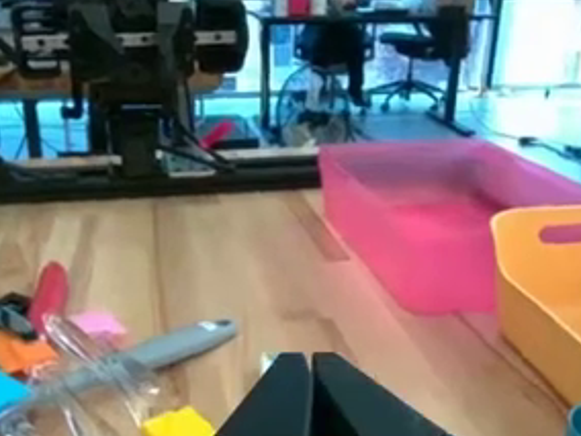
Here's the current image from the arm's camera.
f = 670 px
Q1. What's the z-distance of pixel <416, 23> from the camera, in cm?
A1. Approximately 438.0 centimeters.

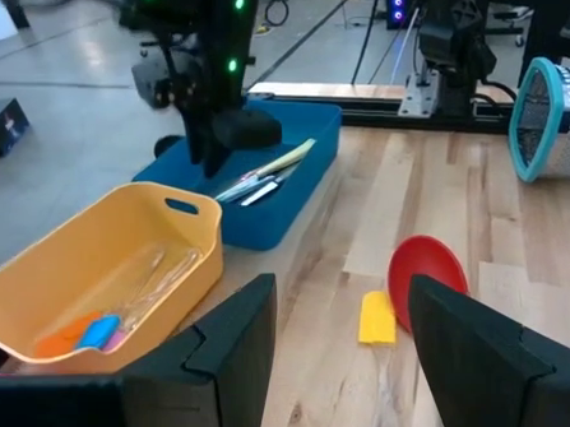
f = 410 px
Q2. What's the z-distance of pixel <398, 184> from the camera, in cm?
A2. Approximately 52.6 centimeters.

